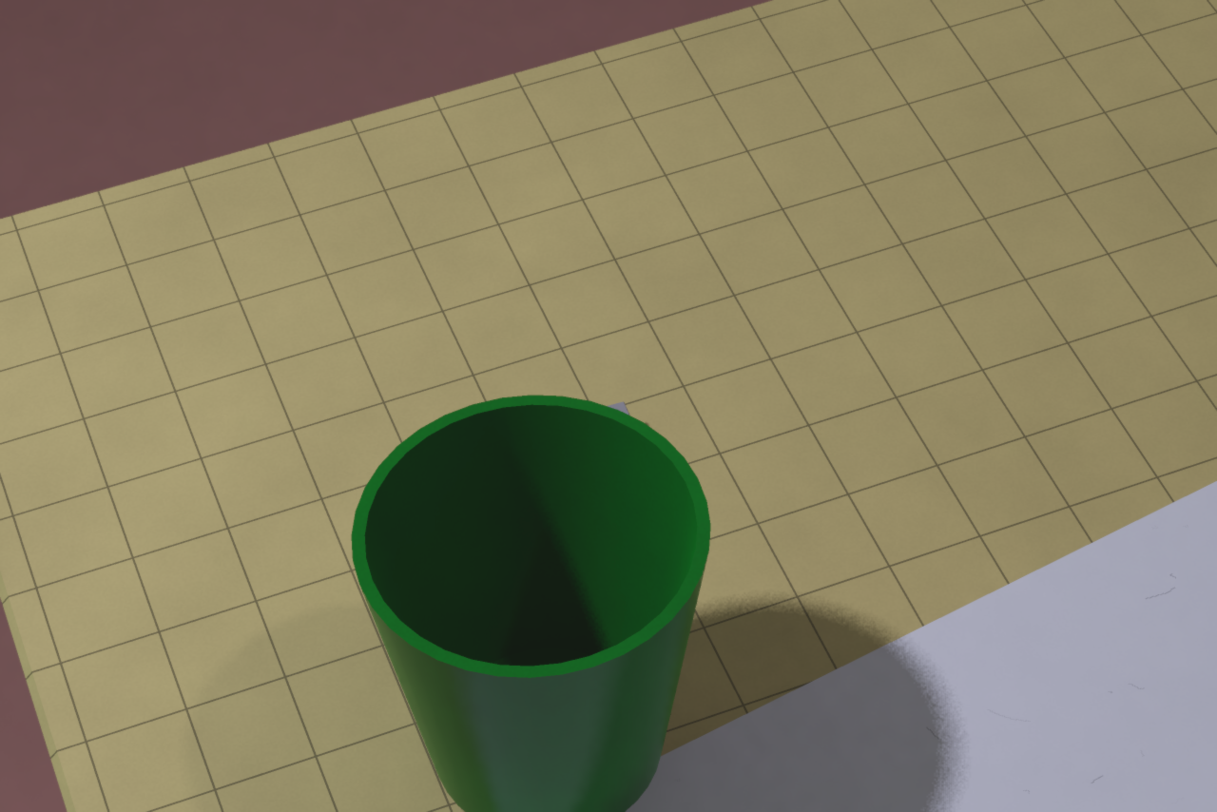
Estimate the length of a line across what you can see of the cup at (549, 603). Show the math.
Real size ≈ 7.1 cm
Opposite edges: (367, 603), (696, 603)
Size in pixels = 696 - 367 = 329 px
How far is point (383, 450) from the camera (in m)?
0.767
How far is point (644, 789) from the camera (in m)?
0.692
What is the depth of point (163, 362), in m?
0.790
